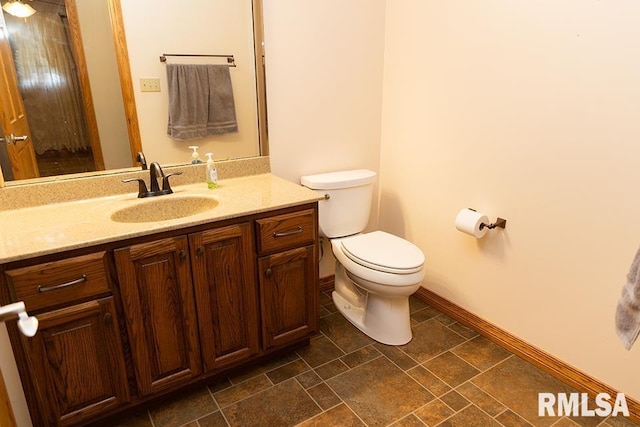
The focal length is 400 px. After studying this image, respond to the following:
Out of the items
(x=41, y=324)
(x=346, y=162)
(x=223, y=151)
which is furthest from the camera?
(x=346, y=162)

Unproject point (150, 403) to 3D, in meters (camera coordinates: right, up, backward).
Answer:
(-0.71, -0.79, -1.68)

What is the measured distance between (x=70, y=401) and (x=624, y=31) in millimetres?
2404

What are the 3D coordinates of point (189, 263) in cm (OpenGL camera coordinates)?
(-51, -20, -158)

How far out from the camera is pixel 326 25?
2.21 metres

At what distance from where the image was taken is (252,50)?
2.07 metres

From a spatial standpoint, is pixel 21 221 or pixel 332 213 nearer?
pixel 21 221

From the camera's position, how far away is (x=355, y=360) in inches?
78.9

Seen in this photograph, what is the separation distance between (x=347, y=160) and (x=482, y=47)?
95 centimetres

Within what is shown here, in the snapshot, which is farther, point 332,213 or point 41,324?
point 332,213

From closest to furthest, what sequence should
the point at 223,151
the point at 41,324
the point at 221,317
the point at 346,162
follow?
the point at 41,324 → the point at 221,317 → the point at 223,151 → the point at 346,162

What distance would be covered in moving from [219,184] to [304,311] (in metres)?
0.77

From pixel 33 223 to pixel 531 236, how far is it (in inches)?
82.3

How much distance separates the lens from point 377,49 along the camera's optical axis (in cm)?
243

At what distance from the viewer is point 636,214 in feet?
4.97

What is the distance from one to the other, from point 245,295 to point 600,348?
60.0 inches

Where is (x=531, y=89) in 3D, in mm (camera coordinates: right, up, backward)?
(924, 542, -1763)

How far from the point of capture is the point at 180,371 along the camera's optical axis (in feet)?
5.52

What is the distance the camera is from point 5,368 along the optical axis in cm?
126

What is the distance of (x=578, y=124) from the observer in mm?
1628

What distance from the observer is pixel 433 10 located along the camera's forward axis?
2129mm

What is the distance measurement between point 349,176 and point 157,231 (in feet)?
3.80

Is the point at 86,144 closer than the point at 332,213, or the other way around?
the point at 86,144
